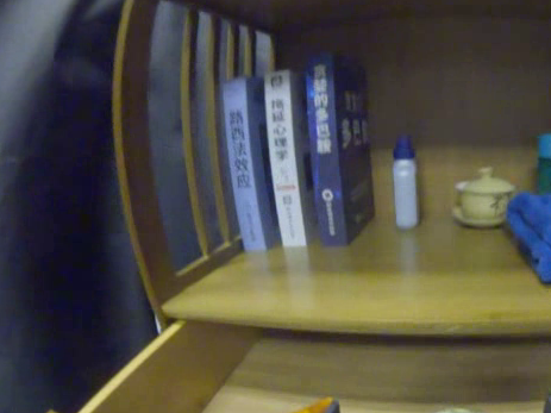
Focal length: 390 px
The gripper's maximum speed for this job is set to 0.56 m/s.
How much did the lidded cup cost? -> I can't tell the cup's price from a photo.
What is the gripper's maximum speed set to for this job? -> The maximum speed is set to 0.56 m/s.
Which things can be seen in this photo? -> Books, a bottle, a lidded cup, blue cloth, wooden shelf
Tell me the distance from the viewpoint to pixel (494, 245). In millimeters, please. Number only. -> 397
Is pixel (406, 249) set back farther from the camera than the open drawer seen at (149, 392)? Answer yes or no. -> yes
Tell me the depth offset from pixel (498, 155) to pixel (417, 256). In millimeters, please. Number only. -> -100
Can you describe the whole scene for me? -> A wooden shelf holds three upright books next to a slatted side panel, with a small bottle and a lidded cup further along. A bright blue cloth sits at the right edge. Below the shelf is another wooden compartment, and the area to the left is dark.
